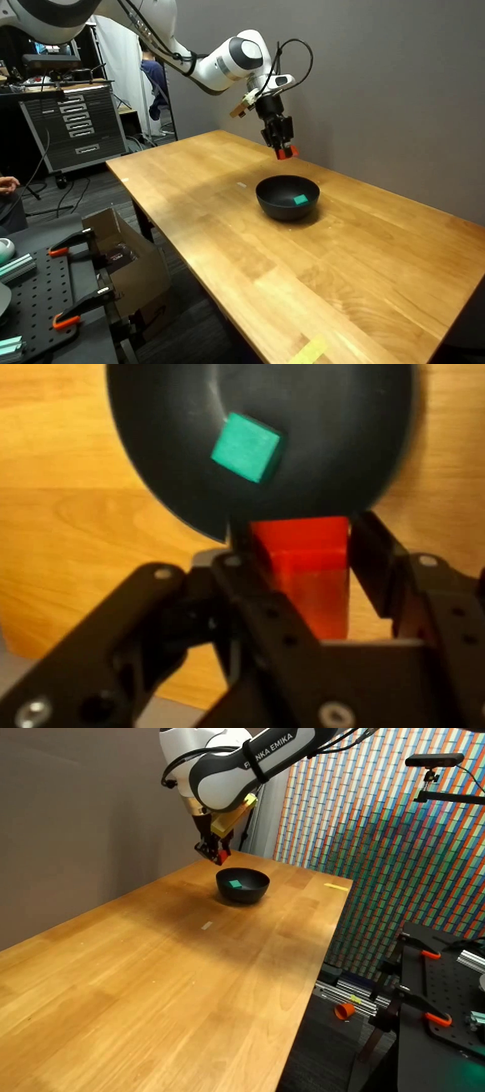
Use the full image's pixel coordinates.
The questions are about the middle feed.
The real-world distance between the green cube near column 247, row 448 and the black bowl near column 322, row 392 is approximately 56 millimeters.
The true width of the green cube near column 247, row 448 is 40 millimeters.
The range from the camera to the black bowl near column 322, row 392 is 273 millimeters.
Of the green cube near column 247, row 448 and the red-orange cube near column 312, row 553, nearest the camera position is the red-orange cube.
